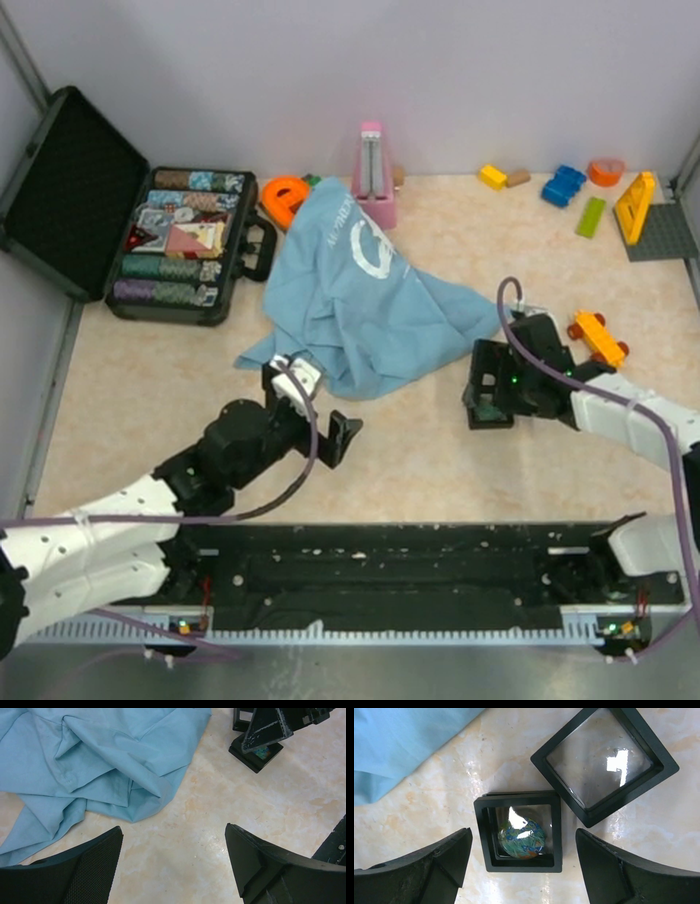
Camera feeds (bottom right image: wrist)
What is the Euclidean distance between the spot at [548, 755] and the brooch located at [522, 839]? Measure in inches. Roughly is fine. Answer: 3 inches
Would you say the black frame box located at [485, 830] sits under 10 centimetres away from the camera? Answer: no
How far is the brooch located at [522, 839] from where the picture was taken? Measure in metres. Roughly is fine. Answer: 0.15 metres
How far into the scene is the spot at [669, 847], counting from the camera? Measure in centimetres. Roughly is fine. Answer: 14 centimetres
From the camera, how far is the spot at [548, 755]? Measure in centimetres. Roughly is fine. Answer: 14 centimetres
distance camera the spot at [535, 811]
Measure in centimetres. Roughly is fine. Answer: 16 centimetres
